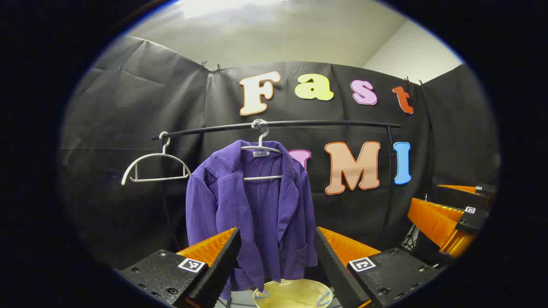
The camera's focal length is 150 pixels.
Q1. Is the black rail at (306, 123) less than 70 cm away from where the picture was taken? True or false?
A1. True.

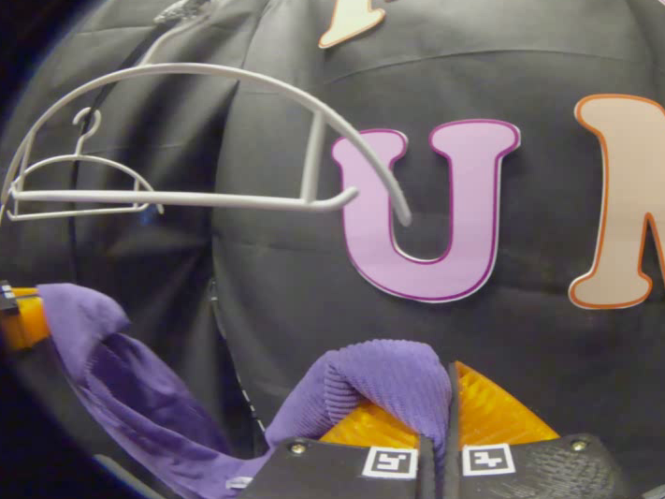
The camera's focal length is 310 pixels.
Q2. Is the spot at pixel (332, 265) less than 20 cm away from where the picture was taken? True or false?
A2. False.

